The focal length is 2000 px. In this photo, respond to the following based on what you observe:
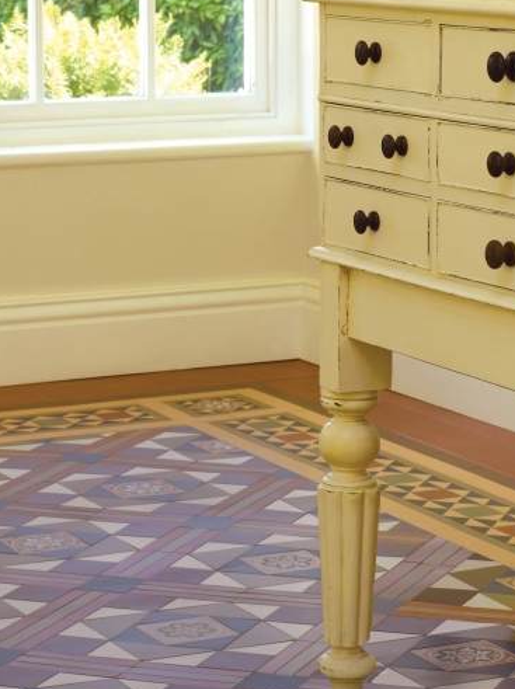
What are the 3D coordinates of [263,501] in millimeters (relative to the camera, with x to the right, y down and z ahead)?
(13, 366, 4662)

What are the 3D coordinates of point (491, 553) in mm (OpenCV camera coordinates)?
(498, 444, 4236)

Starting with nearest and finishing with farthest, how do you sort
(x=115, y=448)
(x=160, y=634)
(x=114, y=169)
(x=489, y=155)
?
(x=489, y=155), (x=160, y=634), (x=115, y=448), (x=114, y=169)

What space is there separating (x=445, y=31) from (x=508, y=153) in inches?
10.0

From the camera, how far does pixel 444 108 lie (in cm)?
293

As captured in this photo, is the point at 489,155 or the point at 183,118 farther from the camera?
the point at 183,118

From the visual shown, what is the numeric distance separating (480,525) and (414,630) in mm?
745

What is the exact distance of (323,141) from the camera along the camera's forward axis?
128 inches

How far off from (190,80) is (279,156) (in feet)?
1.31

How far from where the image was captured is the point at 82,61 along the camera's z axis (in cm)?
632

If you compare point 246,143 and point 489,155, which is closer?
point 489,155

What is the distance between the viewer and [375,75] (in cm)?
310

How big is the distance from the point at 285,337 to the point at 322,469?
4.89 ft

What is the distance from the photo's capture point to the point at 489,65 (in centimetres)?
279

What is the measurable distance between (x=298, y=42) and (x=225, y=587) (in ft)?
9.55

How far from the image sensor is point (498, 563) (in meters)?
4.17

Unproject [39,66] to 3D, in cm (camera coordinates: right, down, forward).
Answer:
(-67, -86, 625)

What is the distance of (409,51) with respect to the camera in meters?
3.01

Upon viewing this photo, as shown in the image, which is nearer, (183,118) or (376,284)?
(376,284)

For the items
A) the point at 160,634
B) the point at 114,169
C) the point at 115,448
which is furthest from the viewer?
the point at 114,169

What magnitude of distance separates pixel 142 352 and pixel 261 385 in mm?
433

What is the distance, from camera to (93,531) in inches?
174

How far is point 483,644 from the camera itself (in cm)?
366
